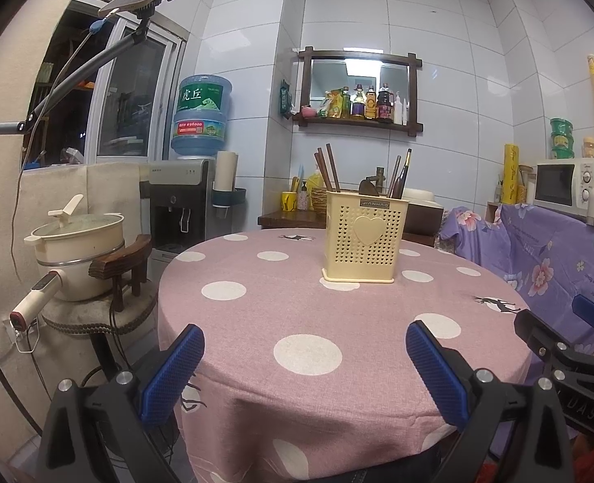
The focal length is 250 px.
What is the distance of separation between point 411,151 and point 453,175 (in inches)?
11.86

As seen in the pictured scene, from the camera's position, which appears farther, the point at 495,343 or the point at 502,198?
the point at 502,198

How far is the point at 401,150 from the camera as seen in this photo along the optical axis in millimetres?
1328

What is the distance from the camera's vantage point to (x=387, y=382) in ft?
0.641

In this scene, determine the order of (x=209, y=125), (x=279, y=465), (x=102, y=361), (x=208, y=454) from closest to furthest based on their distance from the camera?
(x=279, y=465) < (x=208, y=454) < (x=102, y=361) < (x=209, y=125)

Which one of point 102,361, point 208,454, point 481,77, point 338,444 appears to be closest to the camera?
point 338,444

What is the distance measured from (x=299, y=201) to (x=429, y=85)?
44.49 inches

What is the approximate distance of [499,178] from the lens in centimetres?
117.5

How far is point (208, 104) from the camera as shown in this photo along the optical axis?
0.927 m

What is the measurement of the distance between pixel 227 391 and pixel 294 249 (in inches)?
17.59

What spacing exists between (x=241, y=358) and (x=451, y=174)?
1.536 meters

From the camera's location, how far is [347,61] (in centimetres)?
127.7

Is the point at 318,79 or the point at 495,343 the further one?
the point at 318,79

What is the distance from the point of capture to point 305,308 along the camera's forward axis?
13.27 inches

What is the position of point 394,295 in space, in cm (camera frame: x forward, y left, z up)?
(38.9, -16.4, -8.9)

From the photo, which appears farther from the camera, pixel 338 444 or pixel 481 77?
pixel 481 77

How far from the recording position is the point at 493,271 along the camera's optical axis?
837 mm

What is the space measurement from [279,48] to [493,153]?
141.6 cm

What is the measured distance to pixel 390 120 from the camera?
120.8cm

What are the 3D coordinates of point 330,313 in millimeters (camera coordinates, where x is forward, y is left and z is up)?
(324, -44, -97)

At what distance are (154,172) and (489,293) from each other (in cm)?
125.4

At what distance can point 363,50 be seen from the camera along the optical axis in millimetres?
1224

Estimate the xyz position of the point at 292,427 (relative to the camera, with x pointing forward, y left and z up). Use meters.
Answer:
(0.174, 0.005, -0.162)
